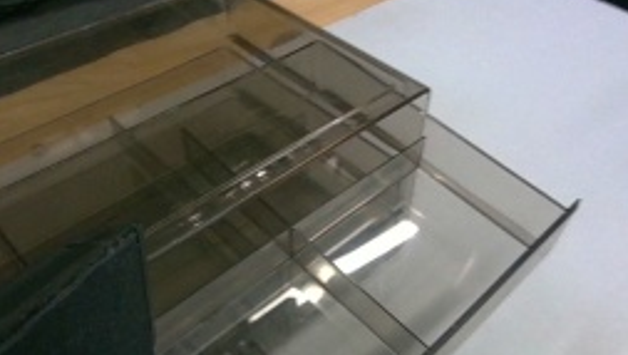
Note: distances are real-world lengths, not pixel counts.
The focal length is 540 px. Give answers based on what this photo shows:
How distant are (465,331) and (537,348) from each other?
10.9 centimetres

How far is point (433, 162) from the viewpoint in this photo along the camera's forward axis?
223 mm

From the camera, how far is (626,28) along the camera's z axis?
0.463 meters

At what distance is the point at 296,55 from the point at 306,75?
10mm

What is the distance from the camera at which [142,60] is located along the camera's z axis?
0.275m

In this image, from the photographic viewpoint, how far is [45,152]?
265mm

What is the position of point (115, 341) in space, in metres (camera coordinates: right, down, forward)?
(-0.028, 0.023, 0.078)

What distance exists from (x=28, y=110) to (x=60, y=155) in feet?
0.082

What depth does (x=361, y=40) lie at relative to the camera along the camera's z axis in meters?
0.441

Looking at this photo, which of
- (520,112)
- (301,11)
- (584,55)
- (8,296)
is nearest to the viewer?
(8,296)

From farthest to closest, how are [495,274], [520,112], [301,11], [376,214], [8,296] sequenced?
[301,11]
[520,112]
[495,274]
[376,214]
[8,296]

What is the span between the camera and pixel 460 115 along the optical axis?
373mm

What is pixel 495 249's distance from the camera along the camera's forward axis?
0.290 meters

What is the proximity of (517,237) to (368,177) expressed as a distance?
0.205 ft

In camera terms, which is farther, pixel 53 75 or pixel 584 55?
pixel 584 55

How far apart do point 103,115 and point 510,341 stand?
0.226 meters

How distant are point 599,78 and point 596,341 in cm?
23.9

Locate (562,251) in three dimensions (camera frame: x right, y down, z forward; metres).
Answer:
(0.139, 0.041, 0.288)

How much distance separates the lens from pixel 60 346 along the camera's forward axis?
0.067 m

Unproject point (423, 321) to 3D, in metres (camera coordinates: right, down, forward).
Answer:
(0.054, 0.071, 0.258)

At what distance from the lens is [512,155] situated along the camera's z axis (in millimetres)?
344

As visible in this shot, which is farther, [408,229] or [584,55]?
[584,55]

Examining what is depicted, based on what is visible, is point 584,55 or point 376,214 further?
point 584,55
